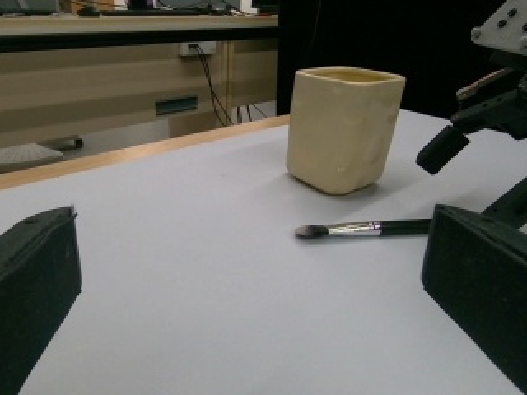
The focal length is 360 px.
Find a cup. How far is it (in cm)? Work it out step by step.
Position in the image: (345, 127)
Edge pixels: (289, 123), (390, 138)
Span in pixels = √((390 - 289)² + (138 - 123)²) = 102 px
True span ≈ 9.7 cm
Depth = focal length × true span / span in pixels = 360 × 9.7 / 102 = 34.2 cm
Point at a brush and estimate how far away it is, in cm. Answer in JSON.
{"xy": [366, 227], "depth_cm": 29.2}
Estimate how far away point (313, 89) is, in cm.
32.5
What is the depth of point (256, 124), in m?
0.635
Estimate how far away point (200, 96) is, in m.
1.670
